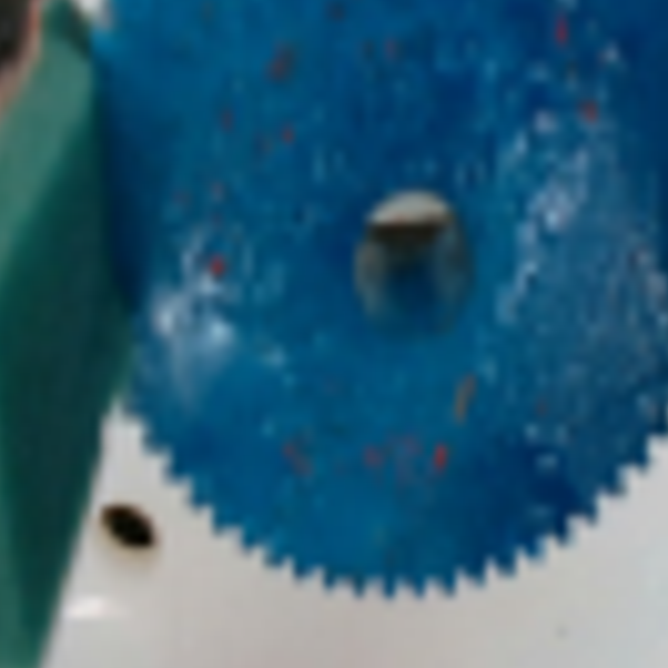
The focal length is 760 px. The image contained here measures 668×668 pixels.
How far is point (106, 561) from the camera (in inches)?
12.19

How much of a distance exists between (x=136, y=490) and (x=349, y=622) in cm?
10.8

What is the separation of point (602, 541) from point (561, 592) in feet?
0.10

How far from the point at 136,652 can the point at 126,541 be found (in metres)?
0.06

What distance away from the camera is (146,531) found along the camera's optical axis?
30.4cm

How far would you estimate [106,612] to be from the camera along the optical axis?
0.32 metres

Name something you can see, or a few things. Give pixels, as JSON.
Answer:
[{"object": "blue gear", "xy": [389, 237]}]

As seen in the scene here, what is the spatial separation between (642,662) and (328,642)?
14.9 cm

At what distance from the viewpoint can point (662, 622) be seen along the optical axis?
0.32 meters

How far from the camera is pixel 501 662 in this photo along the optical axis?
321 millimetres

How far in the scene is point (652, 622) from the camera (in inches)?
12.50

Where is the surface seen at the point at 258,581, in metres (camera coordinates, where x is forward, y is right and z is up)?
(0.312, -0.032, -0.106)

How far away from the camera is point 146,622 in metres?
0.32

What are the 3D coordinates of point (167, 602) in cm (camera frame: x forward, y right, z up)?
(31.5, -7.3, -11.7)

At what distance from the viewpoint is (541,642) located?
31.8 centimetres
